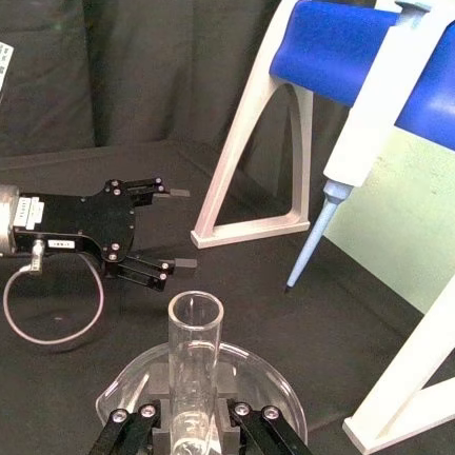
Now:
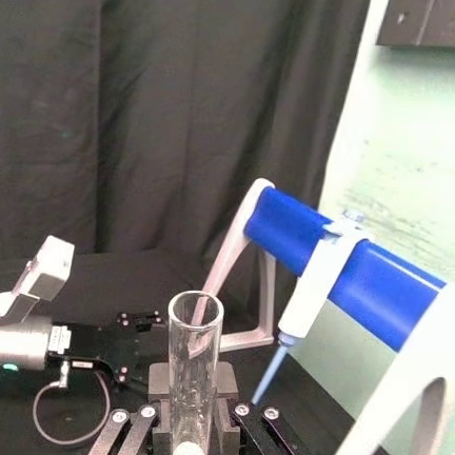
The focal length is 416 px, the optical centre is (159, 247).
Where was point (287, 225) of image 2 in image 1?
[330, 43]
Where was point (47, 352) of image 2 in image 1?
[13, 228]
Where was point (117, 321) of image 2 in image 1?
[106, 191]
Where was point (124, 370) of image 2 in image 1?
[116, 247]
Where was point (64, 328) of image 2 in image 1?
[35, 199]
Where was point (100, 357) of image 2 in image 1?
[83, 233]
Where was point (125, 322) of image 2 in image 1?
[117, 191]
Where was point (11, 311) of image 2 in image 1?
out of view
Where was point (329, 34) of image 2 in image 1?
out of view
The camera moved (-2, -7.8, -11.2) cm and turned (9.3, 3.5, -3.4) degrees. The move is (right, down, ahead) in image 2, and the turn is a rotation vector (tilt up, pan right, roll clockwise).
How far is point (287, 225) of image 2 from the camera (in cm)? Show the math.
Same point in image 1: (330, 43)
Lens distortion: small
Without the rotation = (330, 43) rotated by (-9.3, -3.5, 3.4) degrees = (301, 133)
Shift in y = 133 − 225 = -92 px
Pixels from centre = 133 − 247 = -114 px
Depth = (focal length × move down − pixels from centre × move ahead) / shift = (416 × (-7.8) − (-114) × (-11.2)) / (-92) = (-3244.8 − 1276.8) / (-92) = -4521.6 / (-92) = 49.1 cm
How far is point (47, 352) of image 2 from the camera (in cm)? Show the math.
Same point in image 1: (13, 228)
Lens distortion: small
Without the rotation = (13, 228) rotated by (-9.3, -3.5, 3.4) degrees = (-18, 286)
Shift in y = 286 − 352 = -66 px
Pixels from centre = 286 − 247 = 39 px
Depth = (focal length × move down − pixels from centre × move ahead) / shift = (416 × (-7.8) − 39 × (-11.2)) / (-66) = (-3244.8 − (-436.8)) / (-66) = -2808 / (-66) = 42.5 cm
